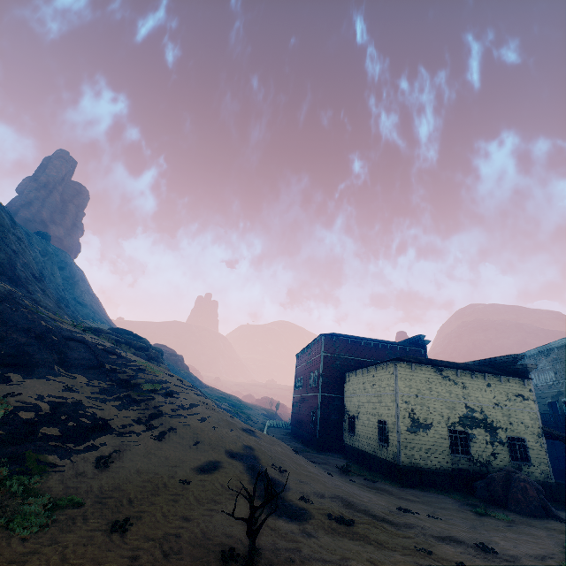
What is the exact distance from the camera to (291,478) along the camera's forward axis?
12.4 meters

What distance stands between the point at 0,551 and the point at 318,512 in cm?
845

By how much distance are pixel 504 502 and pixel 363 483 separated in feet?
22.6

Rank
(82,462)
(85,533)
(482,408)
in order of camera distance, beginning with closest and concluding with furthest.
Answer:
(85,533), (82,462), (482,408)

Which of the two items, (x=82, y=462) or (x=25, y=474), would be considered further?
(x=82, y=462)

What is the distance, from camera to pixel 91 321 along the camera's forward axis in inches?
2095

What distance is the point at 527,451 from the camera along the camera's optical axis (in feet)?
59.2

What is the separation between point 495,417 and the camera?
60.9 ft

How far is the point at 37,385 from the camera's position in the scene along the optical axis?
43.2ft

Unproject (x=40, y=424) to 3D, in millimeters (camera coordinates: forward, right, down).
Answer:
(10984, -9423, 5475)

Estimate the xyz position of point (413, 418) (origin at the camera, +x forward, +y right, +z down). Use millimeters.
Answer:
(17844, 8225, 8559)

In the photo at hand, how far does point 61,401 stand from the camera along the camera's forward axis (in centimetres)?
1269

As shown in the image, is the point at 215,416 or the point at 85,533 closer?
the point at 85,533

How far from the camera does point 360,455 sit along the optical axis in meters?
22.3

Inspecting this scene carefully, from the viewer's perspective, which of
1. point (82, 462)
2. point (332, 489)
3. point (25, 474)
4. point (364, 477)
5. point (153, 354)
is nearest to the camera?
point (25, 474)

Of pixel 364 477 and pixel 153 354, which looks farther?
pixel 153 354

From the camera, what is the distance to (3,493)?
7.96 meters

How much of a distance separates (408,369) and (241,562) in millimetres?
15698

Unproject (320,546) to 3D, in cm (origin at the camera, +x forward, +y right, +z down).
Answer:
(764, 101, 712)

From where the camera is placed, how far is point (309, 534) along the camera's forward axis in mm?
8234

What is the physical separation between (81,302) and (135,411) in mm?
58695

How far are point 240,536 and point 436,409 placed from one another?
50.6ft

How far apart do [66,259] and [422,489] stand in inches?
2959
